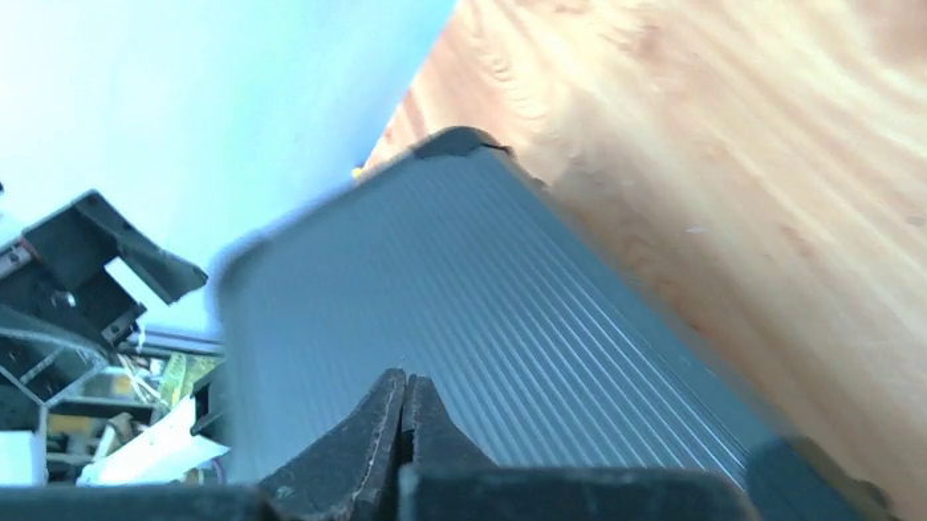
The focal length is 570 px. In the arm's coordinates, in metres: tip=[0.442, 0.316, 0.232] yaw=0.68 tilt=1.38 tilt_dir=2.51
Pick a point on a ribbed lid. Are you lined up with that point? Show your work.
Ribbed lid: at (536, 332)
Where the gripper would land, going straight down: (691, 435)
Gap right in the picture ≈ -0.060 m
Gap up in the picture ≈ 0.056 m
Picture right, in the arm's axes = (cos(yaw), sin(yaw)) = (cos(0.68), sin(0.68)) = (0.778, 0.629)
Picture up, in the arm's axes = (-sin(yaw), cos(yaw)) = (-0.629, 0.778)
Move = gap right × picture right + gap up × picture up = -0.060 × (0.778, 0.629) + 0.056 × (-0.629, 0.778) = (-0.082, 0.006) m
New position = tip + move = (0.442, 0.316) + (-0.082, 0.006) = (0.360, 0.322) m
Distance to move = √((-0.082)² + 0.006²) = 0.082 m
Lined up (within 0.02 m)? 0.082 ≥ 0.02, so no
